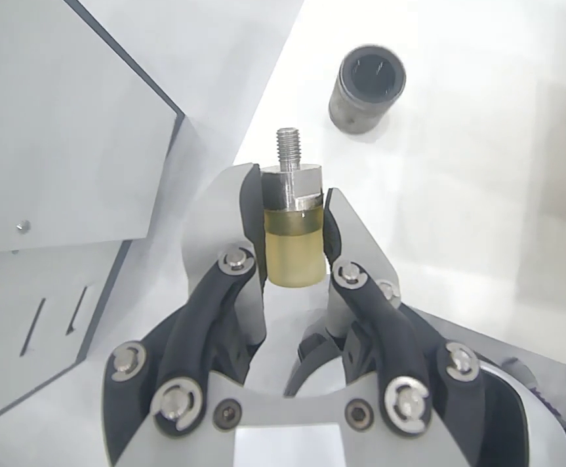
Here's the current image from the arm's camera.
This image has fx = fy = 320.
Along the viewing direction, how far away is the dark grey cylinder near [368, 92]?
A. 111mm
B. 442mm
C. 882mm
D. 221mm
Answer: D
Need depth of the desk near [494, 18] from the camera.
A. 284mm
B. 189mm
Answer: A
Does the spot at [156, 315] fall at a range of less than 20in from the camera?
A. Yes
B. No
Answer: B
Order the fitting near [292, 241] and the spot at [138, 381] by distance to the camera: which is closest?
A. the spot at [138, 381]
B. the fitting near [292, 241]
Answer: A
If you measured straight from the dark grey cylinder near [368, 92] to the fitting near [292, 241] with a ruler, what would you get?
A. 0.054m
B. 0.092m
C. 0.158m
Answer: C
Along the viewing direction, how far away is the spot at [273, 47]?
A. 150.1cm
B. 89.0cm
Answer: B
